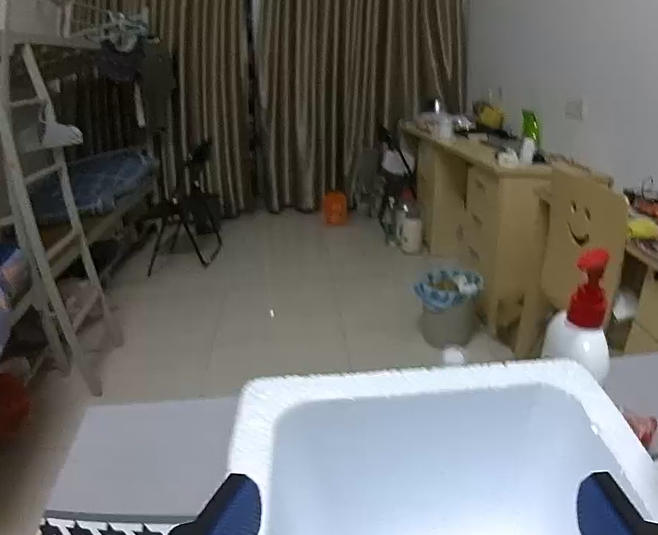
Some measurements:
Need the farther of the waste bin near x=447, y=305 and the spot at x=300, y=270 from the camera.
The spot at x=300, y=270.

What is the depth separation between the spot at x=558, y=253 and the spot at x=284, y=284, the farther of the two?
1.27 metres.

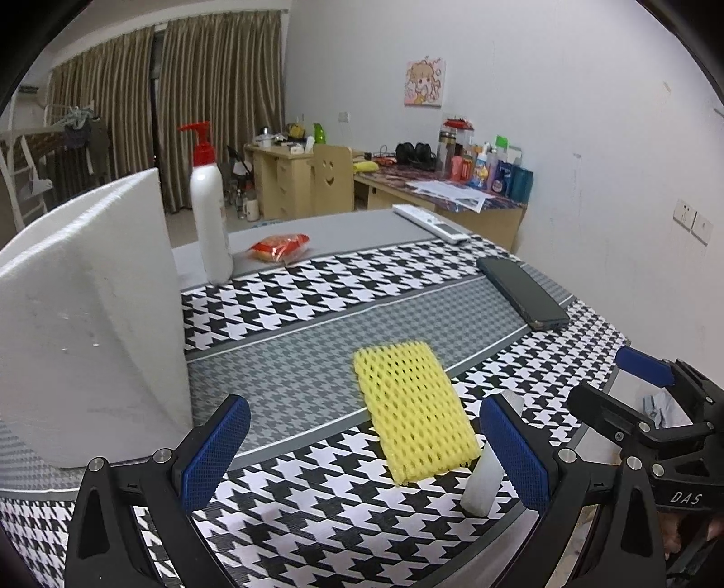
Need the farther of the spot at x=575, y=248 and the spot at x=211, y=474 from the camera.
The spot at x=575, y=248.

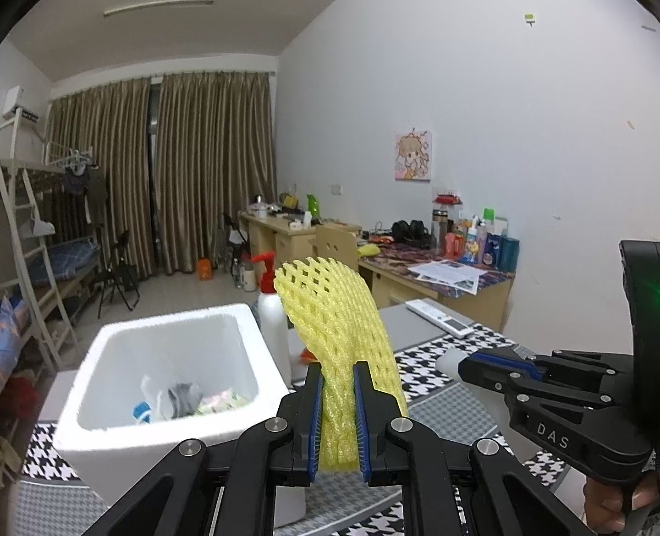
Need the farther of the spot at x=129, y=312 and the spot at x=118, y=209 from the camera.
The spot at x=118, y=209.

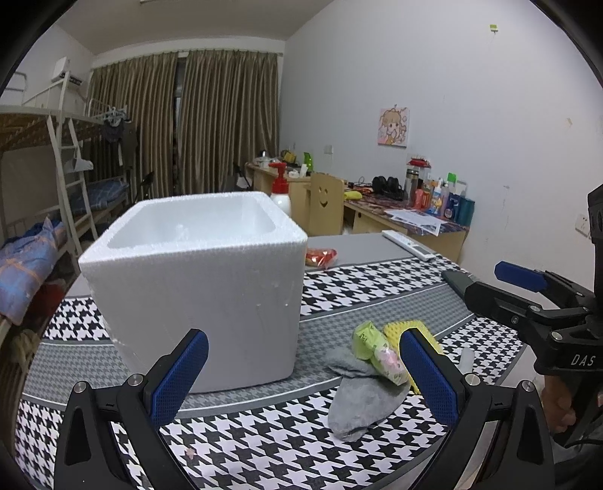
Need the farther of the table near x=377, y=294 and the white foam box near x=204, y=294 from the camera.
The table.

